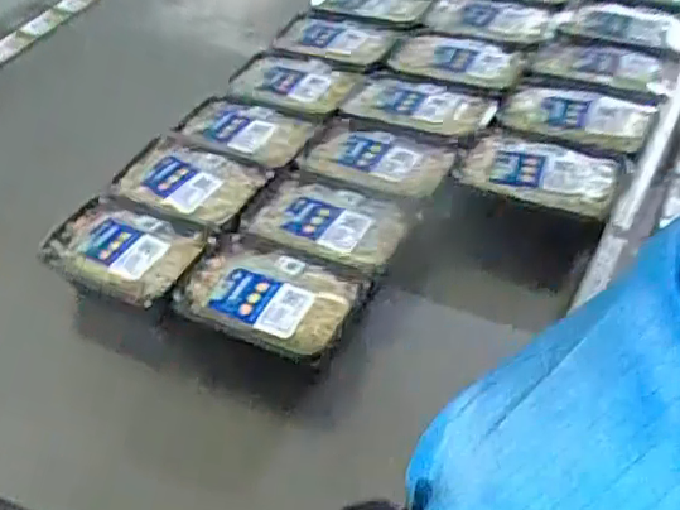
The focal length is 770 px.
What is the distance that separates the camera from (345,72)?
1.075 m

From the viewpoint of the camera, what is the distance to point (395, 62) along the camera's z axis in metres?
1.081

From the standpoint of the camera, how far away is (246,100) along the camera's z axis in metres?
1.074

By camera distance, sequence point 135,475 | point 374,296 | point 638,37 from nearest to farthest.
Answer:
1. point 374,296
2. point 135,475
3. point 638,37

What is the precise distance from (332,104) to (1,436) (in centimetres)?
59.7

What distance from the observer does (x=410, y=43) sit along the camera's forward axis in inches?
43.36

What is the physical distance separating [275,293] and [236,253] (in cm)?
8.0

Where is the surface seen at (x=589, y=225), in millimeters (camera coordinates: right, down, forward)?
(278, -33, 868)

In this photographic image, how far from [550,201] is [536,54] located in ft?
0.937

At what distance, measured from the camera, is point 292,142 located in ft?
3.249

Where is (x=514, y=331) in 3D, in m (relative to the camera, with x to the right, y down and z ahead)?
(0.193, 0.085, 0.864)

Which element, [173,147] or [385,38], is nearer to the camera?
[173,147]

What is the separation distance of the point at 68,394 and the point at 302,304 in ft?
1.139

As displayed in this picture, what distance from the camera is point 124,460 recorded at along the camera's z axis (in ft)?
3.138

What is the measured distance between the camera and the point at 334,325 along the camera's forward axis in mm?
767

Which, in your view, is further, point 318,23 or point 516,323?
point 318,23

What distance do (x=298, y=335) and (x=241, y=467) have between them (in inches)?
11.54

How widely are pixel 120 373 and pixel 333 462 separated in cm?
28.6

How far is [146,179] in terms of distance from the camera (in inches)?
37.62

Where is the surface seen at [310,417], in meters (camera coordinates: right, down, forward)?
(-0.035, 0.195, 0.926)

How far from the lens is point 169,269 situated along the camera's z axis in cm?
83.4

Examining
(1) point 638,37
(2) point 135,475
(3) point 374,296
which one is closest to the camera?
(3) point 374,296

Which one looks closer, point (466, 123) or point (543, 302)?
point (543, 302)
